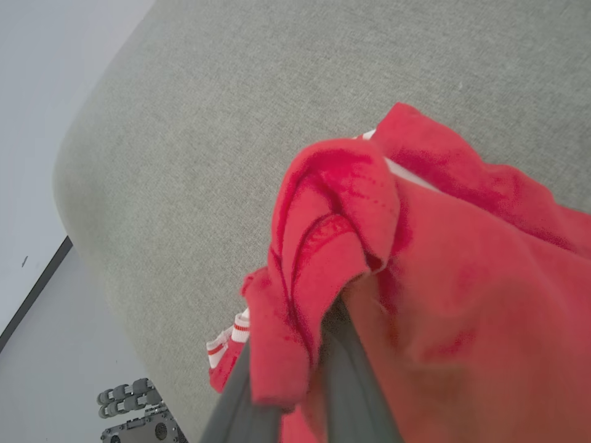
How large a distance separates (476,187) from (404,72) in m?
0.10

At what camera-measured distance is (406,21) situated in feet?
0.70

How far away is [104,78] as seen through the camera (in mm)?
374

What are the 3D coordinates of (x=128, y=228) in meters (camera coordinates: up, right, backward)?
(-0.007, -0.152, -0.277)

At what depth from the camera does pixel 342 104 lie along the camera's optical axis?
0.21 m

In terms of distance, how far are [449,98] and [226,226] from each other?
169 mm

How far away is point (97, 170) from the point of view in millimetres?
325

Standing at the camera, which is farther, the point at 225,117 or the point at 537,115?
the point at 225,117

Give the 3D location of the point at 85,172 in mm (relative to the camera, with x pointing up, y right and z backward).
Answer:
(55, -234, -337)

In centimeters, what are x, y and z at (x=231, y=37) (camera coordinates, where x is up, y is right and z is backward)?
(17.6, -6.1, -28.7)

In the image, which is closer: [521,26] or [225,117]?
[521,26]

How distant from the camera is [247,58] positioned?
0.877 ft

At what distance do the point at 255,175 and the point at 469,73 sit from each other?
0.503 ft

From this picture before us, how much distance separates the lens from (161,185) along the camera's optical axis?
0.879 ft

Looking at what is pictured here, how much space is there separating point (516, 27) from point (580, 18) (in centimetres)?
3.3

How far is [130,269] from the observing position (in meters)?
0.26

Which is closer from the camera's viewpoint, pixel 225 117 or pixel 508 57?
pixel 508 57

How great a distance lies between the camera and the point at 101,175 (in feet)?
1.05

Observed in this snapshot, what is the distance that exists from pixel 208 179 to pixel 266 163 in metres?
0.05

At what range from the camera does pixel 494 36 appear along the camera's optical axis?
18.2 cm

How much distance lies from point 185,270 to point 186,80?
0.19 metres
